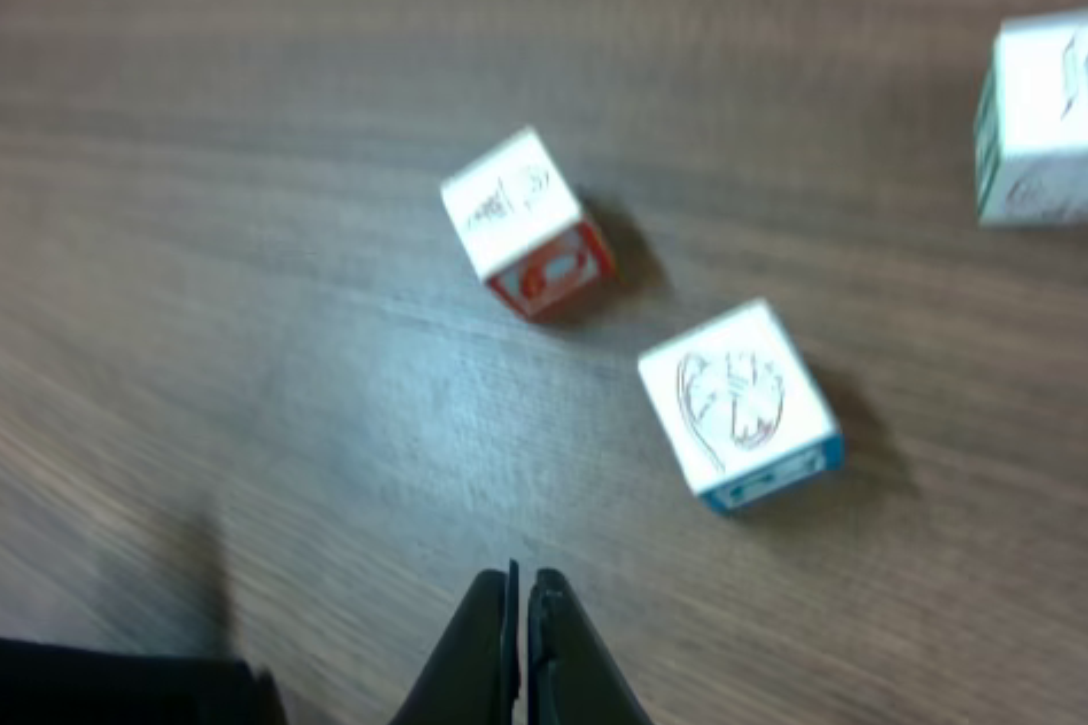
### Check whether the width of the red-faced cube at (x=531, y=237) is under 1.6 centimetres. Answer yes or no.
No.

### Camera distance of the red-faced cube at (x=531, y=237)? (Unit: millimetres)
~176 millimetres.

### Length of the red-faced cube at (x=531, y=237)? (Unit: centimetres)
~4.2 centimetres.

